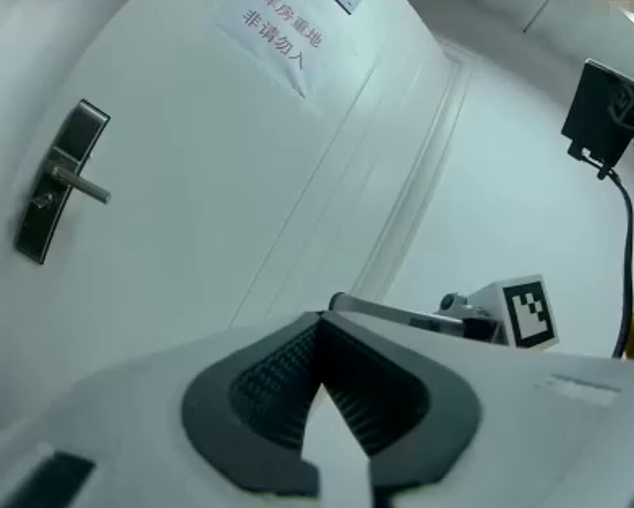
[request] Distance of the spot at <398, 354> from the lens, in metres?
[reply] Maybe 0.082 m.
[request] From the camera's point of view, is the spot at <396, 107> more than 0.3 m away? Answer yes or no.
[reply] yes
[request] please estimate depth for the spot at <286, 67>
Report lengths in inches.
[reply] 17.8 in.
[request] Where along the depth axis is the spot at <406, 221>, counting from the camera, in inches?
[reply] I'd estimate 29.6 in.
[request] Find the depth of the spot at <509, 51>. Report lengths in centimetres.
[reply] Estimated at 66.2 cm.
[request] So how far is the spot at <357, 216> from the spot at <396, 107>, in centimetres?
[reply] Looks like 36.4 cm.
